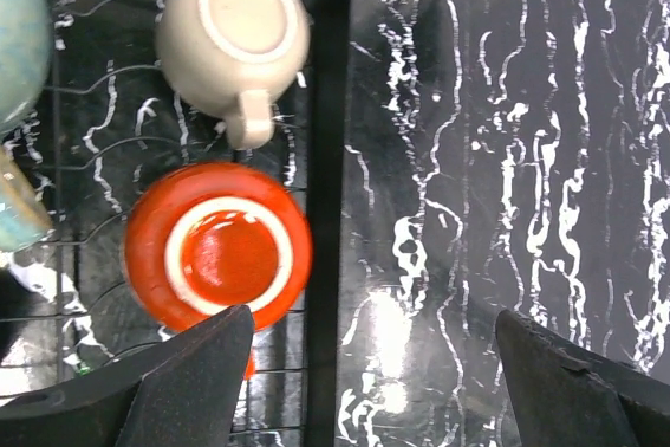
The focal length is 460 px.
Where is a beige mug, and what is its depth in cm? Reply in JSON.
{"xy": [232, 38], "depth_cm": 19.0}
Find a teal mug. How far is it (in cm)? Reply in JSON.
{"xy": [25, 17], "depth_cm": 14.7}
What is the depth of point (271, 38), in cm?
19.9
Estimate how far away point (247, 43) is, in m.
0.194
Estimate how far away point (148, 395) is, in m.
0.081
